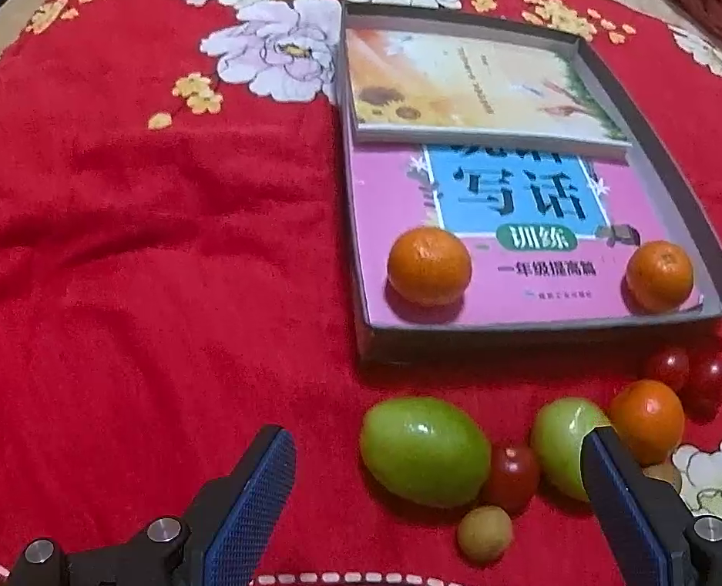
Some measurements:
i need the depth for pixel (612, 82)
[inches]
13.1 inches.
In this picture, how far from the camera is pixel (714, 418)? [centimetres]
20.9 centimetres.
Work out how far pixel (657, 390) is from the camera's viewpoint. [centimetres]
19.1 centimetres.
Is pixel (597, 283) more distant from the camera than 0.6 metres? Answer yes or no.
No.
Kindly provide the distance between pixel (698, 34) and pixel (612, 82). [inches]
16.1 inches.
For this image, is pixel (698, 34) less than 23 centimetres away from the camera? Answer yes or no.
No.
